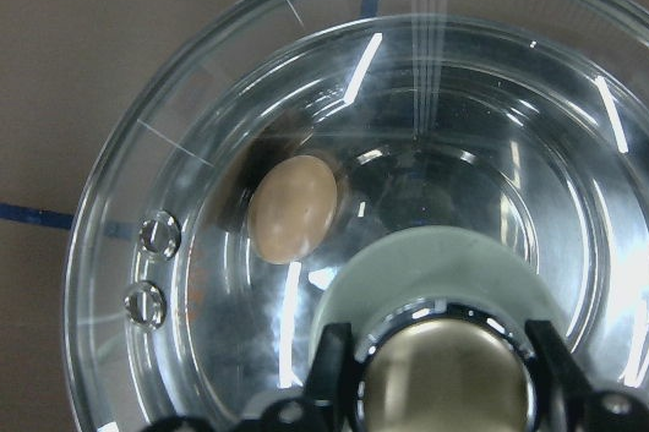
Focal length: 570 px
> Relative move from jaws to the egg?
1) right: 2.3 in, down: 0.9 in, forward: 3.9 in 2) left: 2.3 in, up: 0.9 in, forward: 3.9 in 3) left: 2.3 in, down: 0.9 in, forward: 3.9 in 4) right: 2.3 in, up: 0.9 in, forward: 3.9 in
2
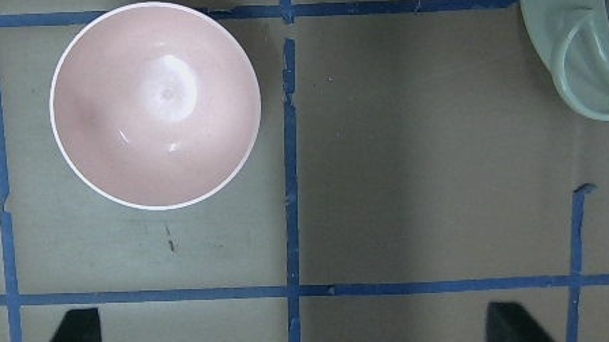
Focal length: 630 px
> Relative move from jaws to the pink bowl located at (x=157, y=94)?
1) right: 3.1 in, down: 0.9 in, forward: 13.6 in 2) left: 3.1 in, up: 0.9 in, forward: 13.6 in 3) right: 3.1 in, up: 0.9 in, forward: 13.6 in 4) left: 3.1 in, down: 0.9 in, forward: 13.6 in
2
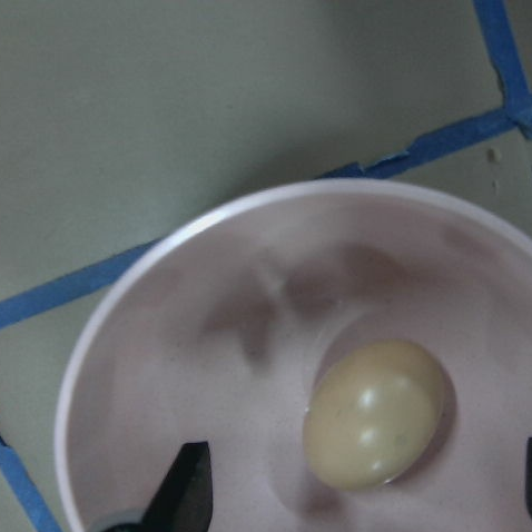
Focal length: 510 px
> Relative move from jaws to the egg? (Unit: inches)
right: 0.2 in, up: 0.4 in, forward: 0.5 in
